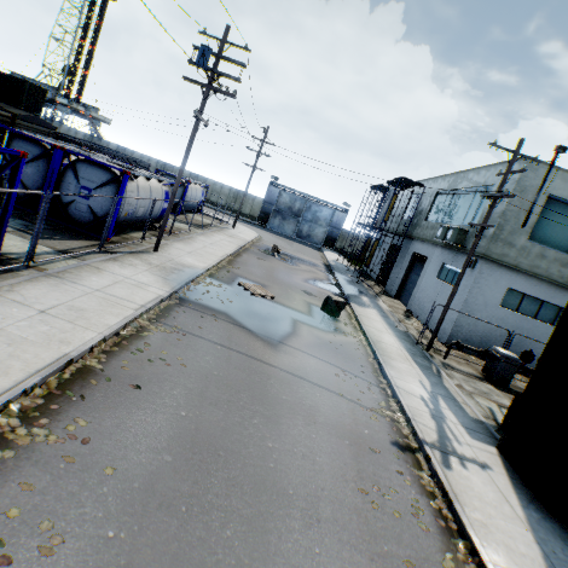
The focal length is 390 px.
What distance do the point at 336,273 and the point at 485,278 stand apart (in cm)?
1400

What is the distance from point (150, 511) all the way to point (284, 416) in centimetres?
381

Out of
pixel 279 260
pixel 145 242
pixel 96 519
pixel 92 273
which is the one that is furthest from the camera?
pixel 279 260

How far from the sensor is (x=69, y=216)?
52.0 feet

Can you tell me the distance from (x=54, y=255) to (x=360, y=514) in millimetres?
11029

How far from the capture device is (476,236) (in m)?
17.0

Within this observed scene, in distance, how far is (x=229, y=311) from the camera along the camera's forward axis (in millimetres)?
13748

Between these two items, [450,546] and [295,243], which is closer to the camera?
[450,546]

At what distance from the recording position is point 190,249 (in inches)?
797

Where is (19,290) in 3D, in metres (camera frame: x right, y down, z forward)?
(-6.19, 0.13, 8.94)

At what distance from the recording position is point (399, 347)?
16.9 meters

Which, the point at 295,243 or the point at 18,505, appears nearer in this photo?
the point at 18,505

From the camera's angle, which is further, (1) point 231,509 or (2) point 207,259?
(2) point 207,259

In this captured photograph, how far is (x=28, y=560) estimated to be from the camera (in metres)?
4.09

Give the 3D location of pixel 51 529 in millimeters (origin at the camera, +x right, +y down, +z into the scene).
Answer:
(-2587, 2710, 4453)

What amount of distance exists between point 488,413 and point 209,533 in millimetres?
10894

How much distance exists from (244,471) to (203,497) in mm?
939

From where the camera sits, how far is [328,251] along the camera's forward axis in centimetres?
4957

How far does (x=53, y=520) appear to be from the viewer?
4.56 metres

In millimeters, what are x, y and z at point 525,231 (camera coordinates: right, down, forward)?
(11598, -2597, 18783)

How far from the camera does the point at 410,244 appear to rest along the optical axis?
3124 cm

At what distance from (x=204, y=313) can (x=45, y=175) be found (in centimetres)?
959

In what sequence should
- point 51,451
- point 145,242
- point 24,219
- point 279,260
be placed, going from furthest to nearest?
point 279,260 → point 145,242 → point 24,219 → point 51,451
